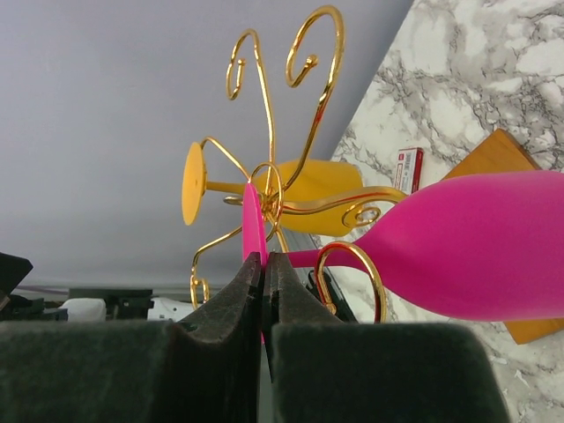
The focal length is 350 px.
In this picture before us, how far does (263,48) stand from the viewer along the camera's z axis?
0.581 meters

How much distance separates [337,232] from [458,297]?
0.215 metres

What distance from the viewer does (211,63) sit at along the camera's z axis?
57.2cm

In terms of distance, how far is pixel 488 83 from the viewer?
43.9cm

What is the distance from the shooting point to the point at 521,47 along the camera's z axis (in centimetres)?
40.9

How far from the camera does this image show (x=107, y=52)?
516 mm

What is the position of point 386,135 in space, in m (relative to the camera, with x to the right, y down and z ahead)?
(0.175, -0.132, 0.589)

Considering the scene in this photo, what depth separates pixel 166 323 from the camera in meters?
0.035

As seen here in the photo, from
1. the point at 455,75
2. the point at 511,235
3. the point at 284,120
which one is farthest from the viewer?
the point at 284,120

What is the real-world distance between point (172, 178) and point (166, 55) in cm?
23.5

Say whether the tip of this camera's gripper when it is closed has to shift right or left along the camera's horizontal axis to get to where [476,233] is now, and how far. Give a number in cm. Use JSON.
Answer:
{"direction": "right", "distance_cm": 8.9}

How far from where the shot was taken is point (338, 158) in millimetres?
701

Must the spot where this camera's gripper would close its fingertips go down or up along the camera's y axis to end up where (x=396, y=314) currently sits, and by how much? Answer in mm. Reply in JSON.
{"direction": "down", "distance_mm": 136}

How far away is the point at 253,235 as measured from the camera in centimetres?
15.9

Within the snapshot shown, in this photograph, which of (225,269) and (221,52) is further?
(225,269)

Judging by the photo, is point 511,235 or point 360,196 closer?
point 511,235

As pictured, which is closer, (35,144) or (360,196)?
(360,196)

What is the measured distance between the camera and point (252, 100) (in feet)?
2.083

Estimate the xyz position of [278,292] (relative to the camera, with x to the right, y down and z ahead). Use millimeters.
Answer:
(-1, 21, 94)

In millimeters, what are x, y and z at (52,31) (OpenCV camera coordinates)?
(-323, -254, 479)

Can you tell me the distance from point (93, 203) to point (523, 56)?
72.5cm

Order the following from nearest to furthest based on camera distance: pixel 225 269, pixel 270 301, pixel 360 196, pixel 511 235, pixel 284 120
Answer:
pixel 270 301 → pixel 511 235 → pixel 360 196 → pixel 284 120 → pixel 225 269

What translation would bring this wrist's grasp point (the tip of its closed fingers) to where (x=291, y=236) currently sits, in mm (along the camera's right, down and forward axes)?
(25, 38, 681)

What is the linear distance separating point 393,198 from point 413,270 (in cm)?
11.6

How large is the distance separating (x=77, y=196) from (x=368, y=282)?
1.831ft

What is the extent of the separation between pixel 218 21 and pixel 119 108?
0.216 metres

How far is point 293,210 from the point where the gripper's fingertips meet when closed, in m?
0.098
